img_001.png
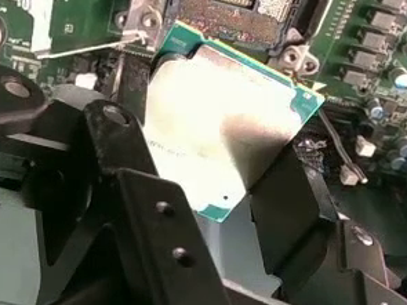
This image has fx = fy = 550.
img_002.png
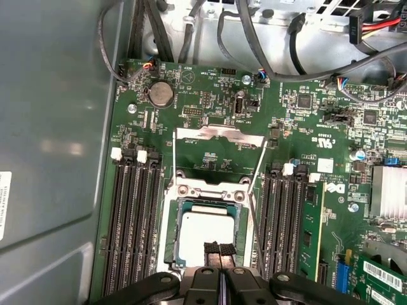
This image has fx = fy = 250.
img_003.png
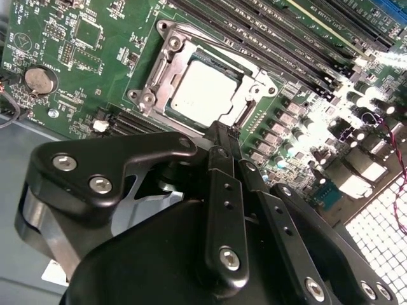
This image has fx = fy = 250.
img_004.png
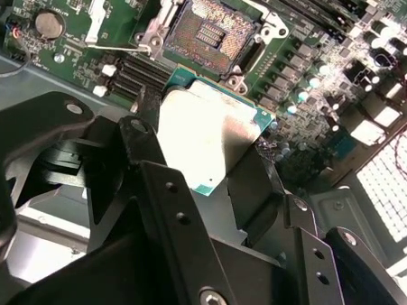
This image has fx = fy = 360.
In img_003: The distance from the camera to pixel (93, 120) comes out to 20.8 cm.
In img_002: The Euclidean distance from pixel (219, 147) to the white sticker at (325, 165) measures 9.2 cm.
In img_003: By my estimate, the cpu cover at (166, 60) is 18.3 cm from the camera.
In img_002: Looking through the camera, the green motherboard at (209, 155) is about 21.3 cm away.
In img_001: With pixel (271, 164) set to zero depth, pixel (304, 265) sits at -2.6 cm.
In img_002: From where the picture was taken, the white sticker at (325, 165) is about 21.3 cm away.
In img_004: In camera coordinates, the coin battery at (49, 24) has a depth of 26.2 cm.
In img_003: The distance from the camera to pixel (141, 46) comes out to 18.2 cm.
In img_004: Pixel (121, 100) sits 30.6 cm from the camera.
